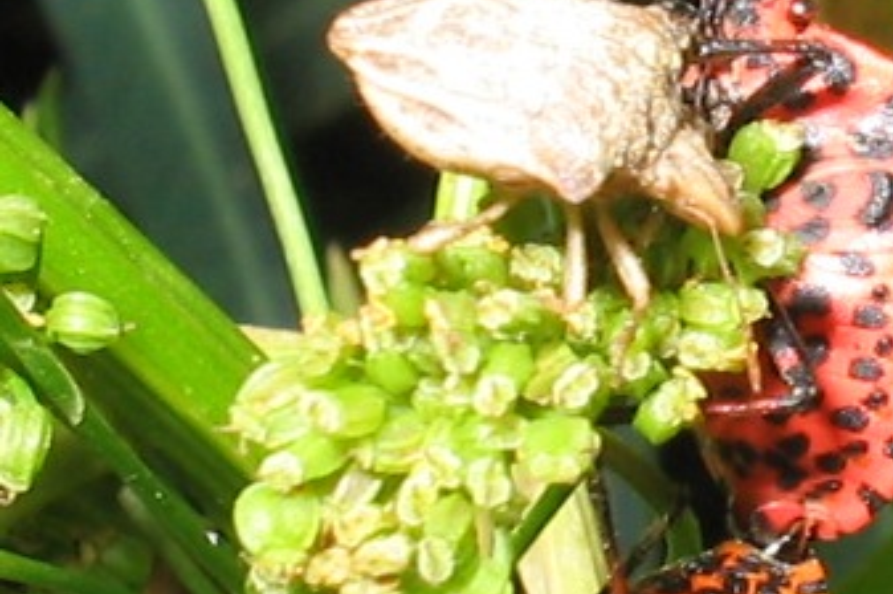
Question: depth from camera for the graphosoma lineatum at [846, 271]
[cm]
Answer: 6.9

